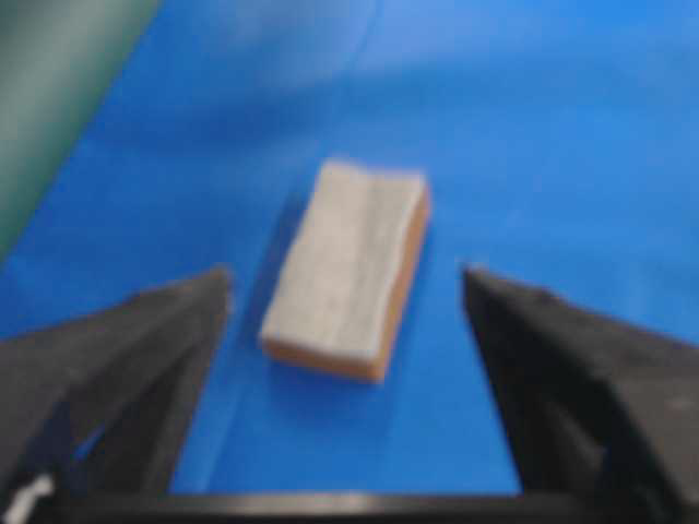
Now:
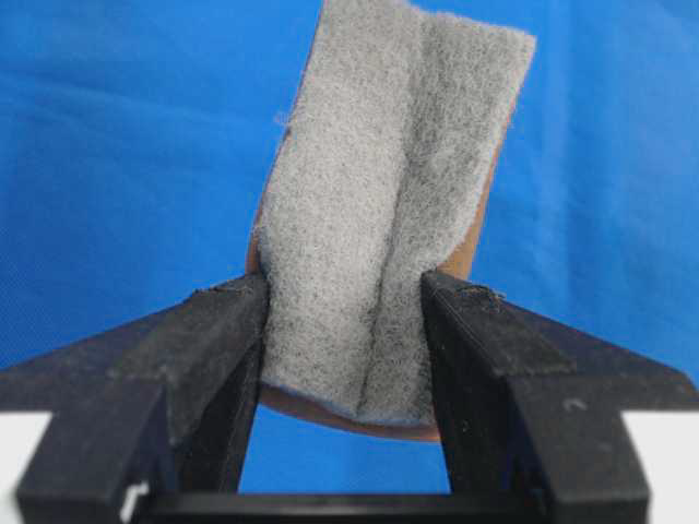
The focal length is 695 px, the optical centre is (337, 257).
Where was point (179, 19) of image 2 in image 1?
[450, 127]
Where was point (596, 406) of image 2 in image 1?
on the gripper
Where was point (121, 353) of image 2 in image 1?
on the gripper
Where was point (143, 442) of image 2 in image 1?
on the gripper
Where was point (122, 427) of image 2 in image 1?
on the gripper
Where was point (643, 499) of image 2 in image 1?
on the gripper
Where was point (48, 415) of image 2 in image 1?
moved
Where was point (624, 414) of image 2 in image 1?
moved
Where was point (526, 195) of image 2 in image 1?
out of view
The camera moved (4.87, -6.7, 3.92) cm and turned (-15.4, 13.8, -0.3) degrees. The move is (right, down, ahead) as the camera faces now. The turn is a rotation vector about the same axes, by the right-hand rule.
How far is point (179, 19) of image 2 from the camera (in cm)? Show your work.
In image 1: (450, 127)
Lens distortion: small
Without the rotation = (450, 127) rotated by (15.4, -13.8, 0.3) degrees = (284, -80)
Disparity in x = 284 − 179 = 105 px
Pixels from centre = 284 − 337 = -53 px
Depth = (focal length × move right − pixels from centre × move ahead) ÷ disparity = (695 × 4.87 − (-53) × 3.92) ÷ 105 = (3384.65 − (-207.76)) ÷ 105 = 3592.41 ÷ 105 = 34.2 cm
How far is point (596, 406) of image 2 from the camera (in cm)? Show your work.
In image 1: it moves with the camera, so can't triangulate
Depth ≈ 8.8 cm
